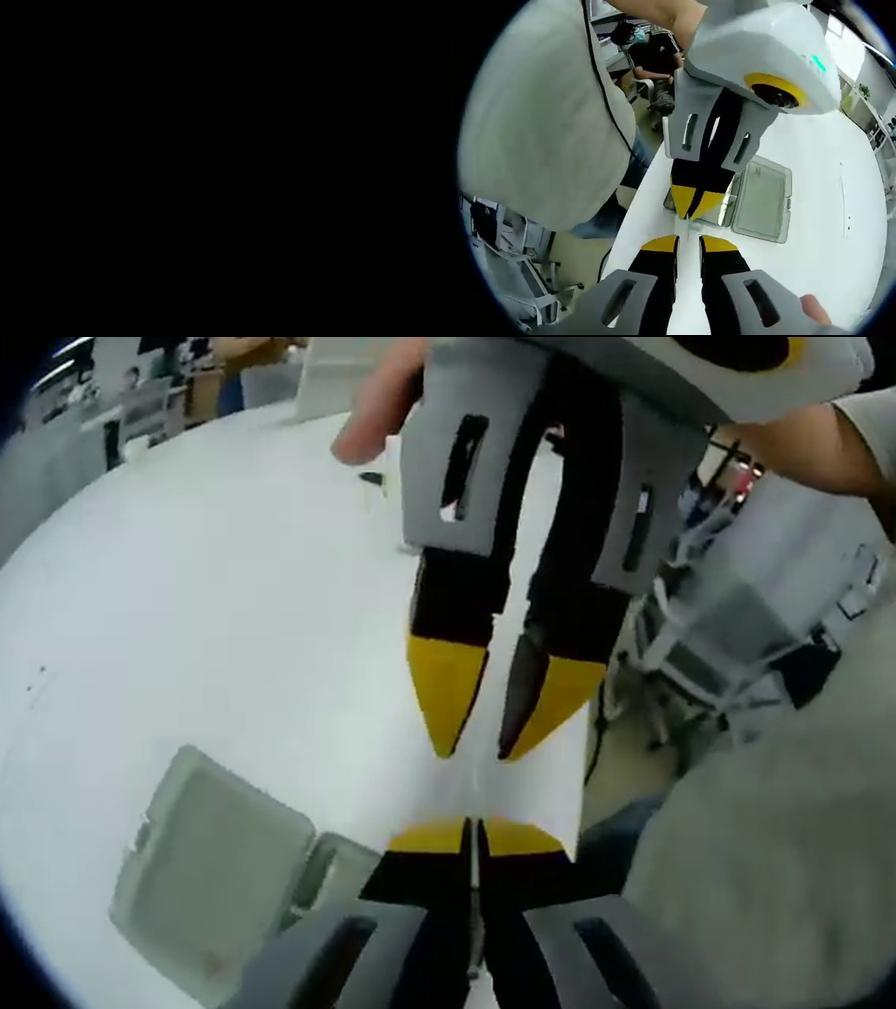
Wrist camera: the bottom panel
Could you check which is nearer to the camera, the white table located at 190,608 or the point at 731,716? the white table located at 190,608
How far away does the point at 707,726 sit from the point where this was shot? 128.3 cm
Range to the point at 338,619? 32.2 cm
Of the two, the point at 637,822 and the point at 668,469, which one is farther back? the point at 637,822
